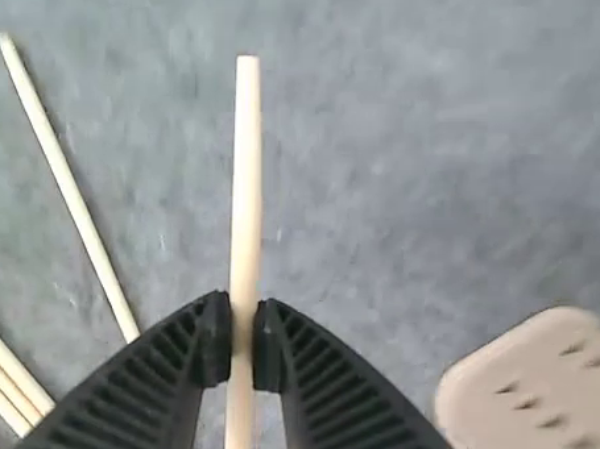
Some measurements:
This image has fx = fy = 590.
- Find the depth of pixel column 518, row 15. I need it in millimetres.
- 226 millimetres
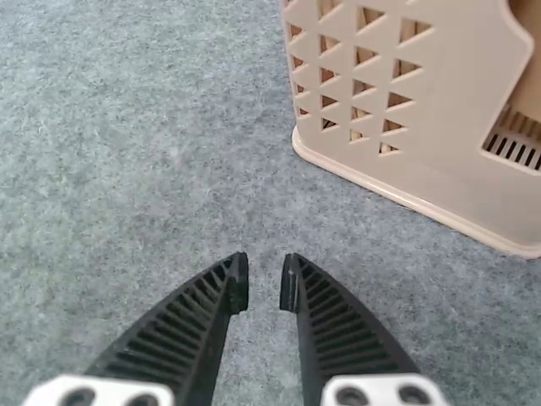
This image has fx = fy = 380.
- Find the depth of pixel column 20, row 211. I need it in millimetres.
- 224 millimetres
